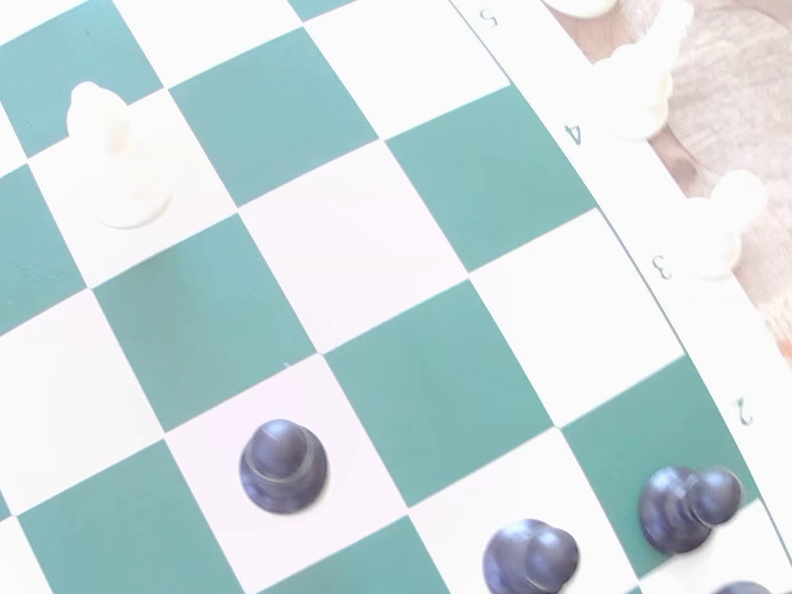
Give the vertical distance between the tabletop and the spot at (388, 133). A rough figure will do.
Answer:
It's 0 in up.
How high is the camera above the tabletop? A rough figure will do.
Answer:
The camera is at 8 in.
